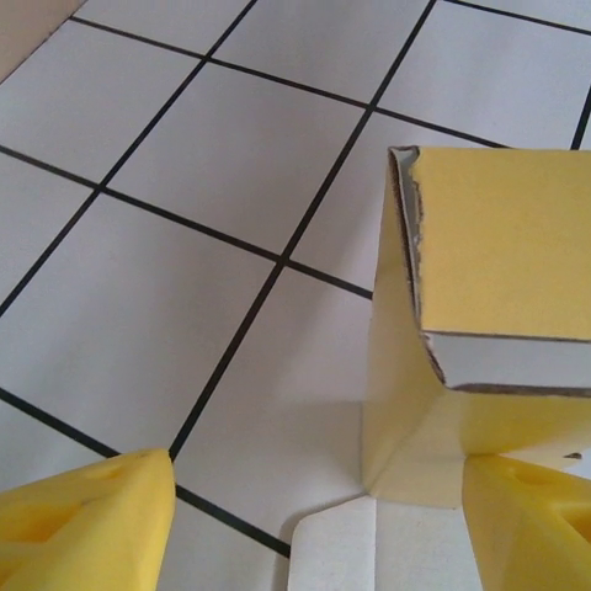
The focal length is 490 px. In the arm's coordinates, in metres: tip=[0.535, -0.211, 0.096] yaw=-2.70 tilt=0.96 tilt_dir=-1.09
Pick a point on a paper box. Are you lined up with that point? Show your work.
Paper box: at (541, 325)
Going straight down, the gripper lands at: (332, 514)
Offset right in the image ≈ 0.028 m
Offset up in the image ≈ 0.009 m
Image right, in the arm's axes = (cos(yaw), sin(yaw)) = (cos(-2.70), sin(-2.70)) = (-0.904, -0.427)
Image up, in the arm's axes = (-sin(yaw), cos(yaw)) = (0.427, -0.904)
Move = offset right × image right + offset up × image up = 0.028 × (-0.904, -0.427) + 0.009 × (0.427, -0.904) = (-0.021, -0.020) m
Goal = tip + move = (0.535, -0.211) + (-0.021, -0.020) = (0.514, -0.231) m
Distance to move = √((-0.021)² + (-0.020)²) = 0.029 m
Lined up (within 0.02 m)? 0.029 ≥ 0.02, so no
